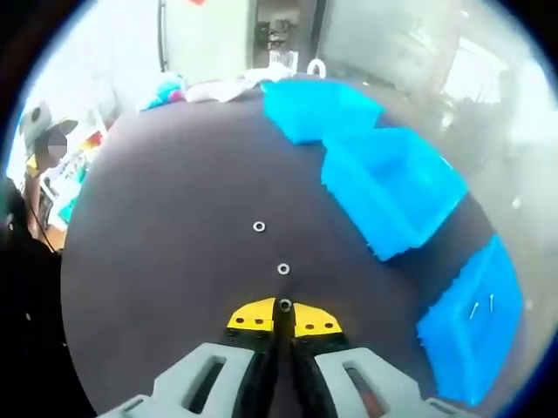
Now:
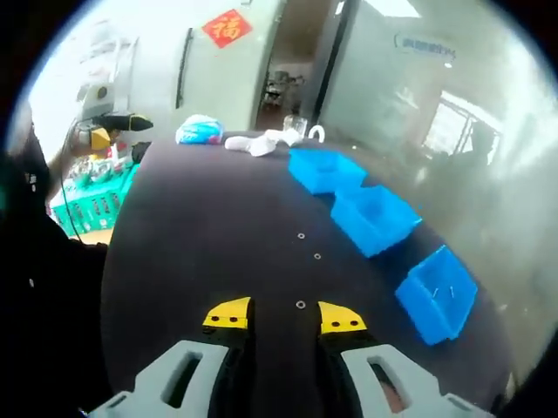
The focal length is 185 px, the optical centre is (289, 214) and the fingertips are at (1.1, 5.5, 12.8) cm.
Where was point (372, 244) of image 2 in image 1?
[393, 237]
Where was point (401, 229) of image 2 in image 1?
[441, 211]
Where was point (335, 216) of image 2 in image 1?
[327, 181]
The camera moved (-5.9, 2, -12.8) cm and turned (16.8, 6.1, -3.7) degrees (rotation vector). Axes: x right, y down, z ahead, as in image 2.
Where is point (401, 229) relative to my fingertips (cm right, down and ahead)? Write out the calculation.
Match in image 1: (441, 211)
Lens distortion: significant, but it mostly cancels in the depth
Corrected for the turn = (441, 211) rotated by (-16.8, -6.1, 3.7) degrees = (415, 274)
Disparity in y = 274 - 229 = 45 px
Pixels from centre = 274 - 214 = 60 px
Depth = (focal length · move down - pixels from centre · move ahead) / disparity = (185 · 2 - 60 · (-12.8)) / 45 = (370 - (-768)) / 45 = 1138 / 45 = 25.3 cm
Right of the camera ≈ 17.7 cm
Down from the camera ≈ 2.3 cm
From the fingertips = (right, down, depth) - fingertips = (17.7, 2.3, 25.3) - (1.1, 5.5, 12.8) = (16.6, -3.2, 12.5) cm
Is that point where the fingertips would close? no
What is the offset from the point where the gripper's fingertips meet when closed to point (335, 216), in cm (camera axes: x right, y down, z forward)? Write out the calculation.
Match in image 1: (327, 181)
Lens distortion: small
Corrected for the turn = (327, 181) rotated by (-16.8, -6.1, 3.7) degrees = (307, 238)
Disparity in x = 307 - 335 = -28 px
Pixels from centre = 307 - 289 = 18 px
Depth = (focal length · move right - pixels from centre · move ahead) / disparity = (185 · (-5.9) - 18 · (-12.8)) / (-28) = (-1091.5 - (-230.4)) / (-28) = -861.1 / (-28) = 30.8 cm
Right of the camera ≈ 7.8 cm
Down from the camera ≈ 0.3 cm
From the fingertips = (right, down, depth) - fingertips = (7.8, 0.3, 30.8) - (1.1, 5.5, 12.8) = (6.7, -5.2, 18.0) cm
Is that point where the fingertips would close? no
